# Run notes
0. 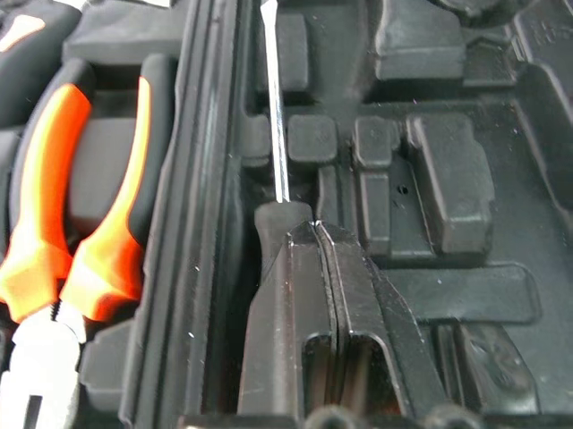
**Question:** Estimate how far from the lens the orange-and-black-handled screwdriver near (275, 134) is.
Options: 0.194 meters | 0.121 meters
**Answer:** 0.121 meters

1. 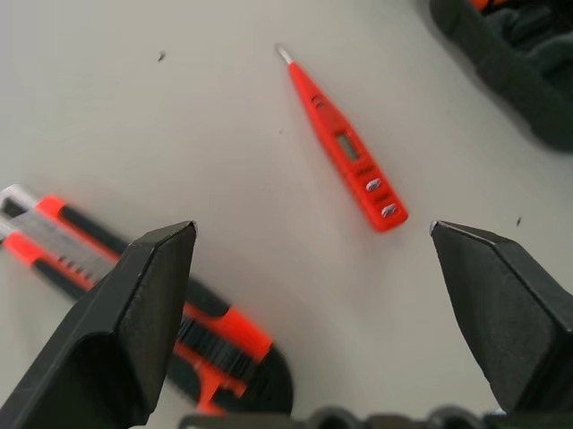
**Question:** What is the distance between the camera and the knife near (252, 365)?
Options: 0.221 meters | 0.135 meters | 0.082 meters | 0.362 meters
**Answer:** 0.135 meters

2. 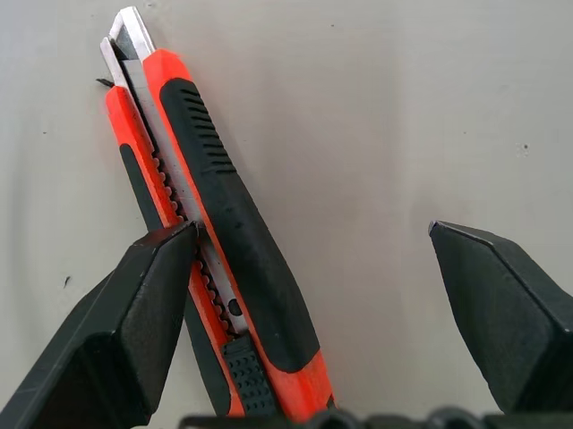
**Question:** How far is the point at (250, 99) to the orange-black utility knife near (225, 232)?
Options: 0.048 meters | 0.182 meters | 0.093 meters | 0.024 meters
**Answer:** 0.048 meters

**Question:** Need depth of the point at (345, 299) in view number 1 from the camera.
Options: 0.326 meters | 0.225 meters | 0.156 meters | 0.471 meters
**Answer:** 0.156 meters

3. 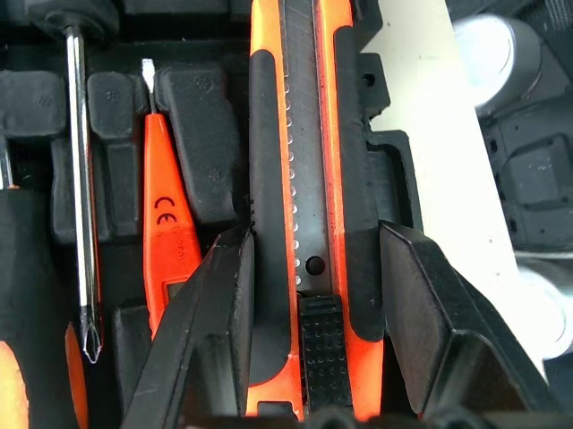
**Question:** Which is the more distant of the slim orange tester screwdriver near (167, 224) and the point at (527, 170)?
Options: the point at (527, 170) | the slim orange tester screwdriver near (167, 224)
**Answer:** the point at (527, 170)

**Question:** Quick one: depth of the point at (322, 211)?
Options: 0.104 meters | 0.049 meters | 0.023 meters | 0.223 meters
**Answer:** 0.104 meters

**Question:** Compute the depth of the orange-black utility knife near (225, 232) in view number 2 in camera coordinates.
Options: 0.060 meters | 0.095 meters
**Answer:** 0.095 meters

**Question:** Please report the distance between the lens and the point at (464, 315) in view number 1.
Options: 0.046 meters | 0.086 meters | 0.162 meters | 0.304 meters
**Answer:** 0.086 meters

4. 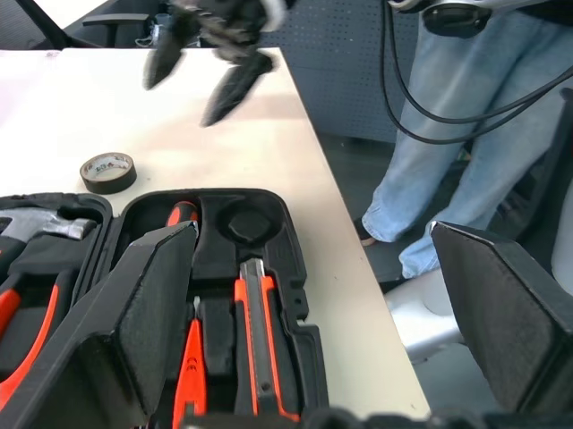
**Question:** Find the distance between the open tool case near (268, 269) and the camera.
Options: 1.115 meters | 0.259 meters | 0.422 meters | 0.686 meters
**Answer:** 0.259 meters

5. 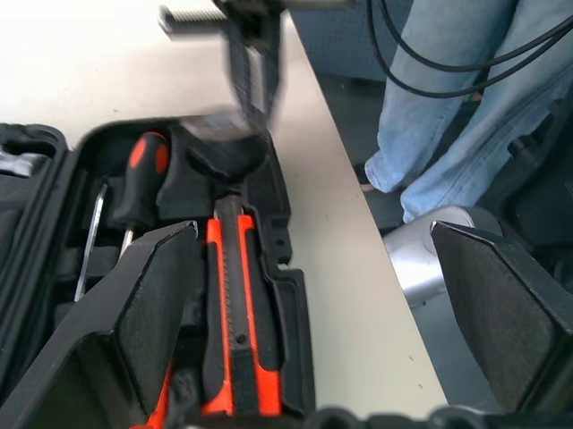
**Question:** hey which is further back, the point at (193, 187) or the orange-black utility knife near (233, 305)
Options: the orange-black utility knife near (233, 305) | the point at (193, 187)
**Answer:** the point at (193, 187)

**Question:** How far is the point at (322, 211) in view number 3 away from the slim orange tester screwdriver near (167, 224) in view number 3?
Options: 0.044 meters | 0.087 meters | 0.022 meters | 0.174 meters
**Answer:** 0.044 meters

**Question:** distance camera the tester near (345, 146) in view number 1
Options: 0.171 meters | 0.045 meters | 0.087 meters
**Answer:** 0.171 meters

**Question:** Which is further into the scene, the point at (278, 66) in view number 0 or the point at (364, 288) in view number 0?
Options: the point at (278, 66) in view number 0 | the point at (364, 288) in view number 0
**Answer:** the point at (278, 66) in view number 0

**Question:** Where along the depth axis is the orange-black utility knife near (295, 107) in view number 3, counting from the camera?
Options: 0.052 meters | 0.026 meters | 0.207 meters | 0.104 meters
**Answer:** 0.104 meters

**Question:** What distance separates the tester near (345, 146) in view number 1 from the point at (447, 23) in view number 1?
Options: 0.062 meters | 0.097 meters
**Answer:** 0.097 meters

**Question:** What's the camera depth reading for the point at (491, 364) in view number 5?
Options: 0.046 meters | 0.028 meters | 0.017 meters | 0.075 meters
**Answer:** 0.075 meters

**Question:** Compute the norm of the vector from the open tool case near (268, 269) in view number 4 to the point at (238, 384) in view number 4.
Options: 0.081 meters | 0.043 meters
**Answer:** 0.081 meters

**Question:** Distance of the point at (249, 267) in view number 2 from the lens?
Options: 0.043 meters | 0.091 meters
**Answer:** 0.091 meters

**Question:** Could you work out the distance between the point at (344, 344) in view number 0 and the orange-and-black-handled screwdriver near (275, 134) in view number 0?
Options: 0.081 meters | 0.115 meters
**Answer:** 0.081 meters

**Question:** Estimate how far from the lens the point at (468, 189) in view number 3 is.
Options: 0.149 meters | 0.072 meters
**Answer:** 0.149 meters

